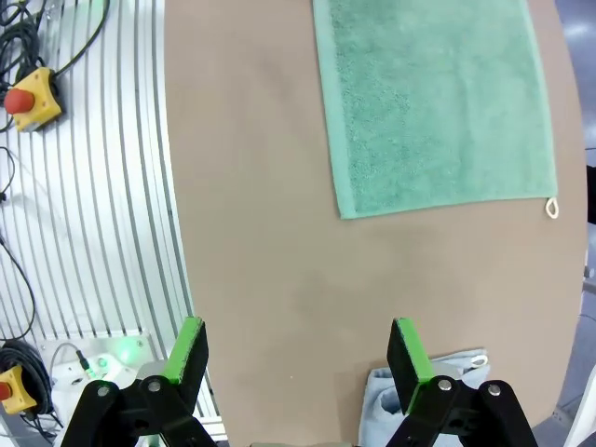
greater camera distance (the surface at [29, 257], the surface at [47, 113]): surface at [29, 257]
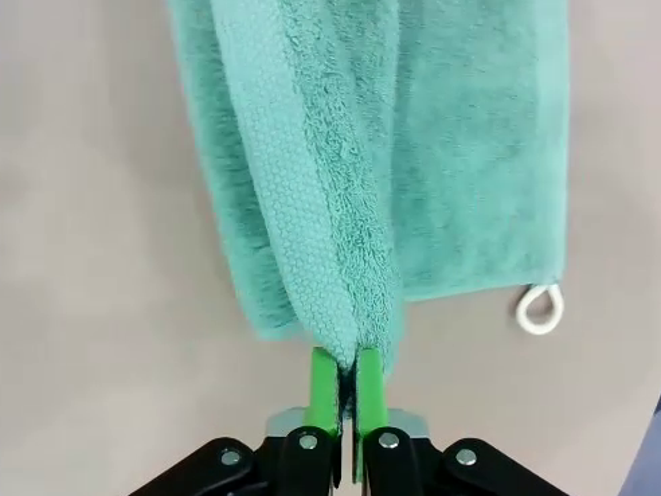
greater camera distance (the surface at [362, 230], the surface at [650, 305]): surface at [650, 305]
